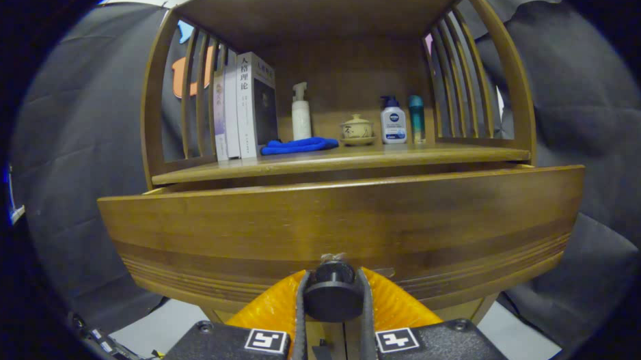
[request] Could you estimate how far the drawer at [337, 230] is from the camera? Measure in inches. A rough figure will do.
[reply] About 6 in.
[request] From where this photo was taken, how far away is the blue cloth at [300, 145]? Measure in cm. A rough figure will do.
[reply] About 43 cm.
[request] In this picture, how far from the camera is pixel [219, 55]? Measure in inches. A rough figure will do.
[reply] About 17 in.
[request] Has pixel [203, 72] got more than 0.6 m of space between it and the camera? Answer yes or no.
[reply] No.
